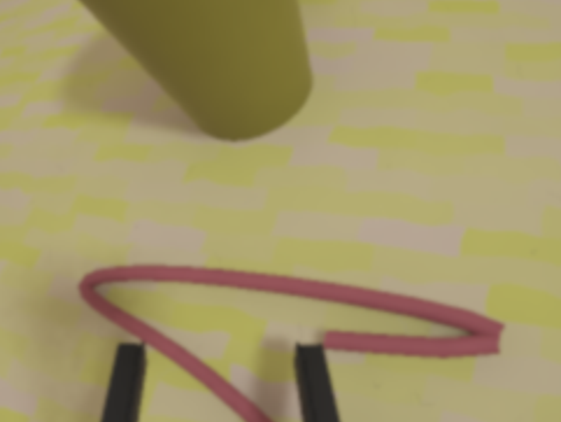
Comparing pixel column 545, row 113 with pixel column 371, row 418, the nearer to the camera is pixel column 371, row 418.
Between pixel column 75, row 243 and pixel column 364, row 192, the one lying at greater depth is pixel column 75, row 243.
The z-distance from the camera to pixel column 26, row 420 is 19.4 centimetres.
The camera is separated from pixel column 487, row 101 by 20.9 centimetres.
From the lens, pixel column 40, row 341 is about 21.3 centimetres away.
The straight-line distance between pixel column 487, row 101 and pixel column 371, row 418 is 13.6 centimetres.
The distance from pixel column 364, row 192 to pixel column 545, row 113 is 8.4 centimetres.
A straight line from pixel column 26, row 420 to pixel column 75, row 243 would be 8.6 centimetres long.
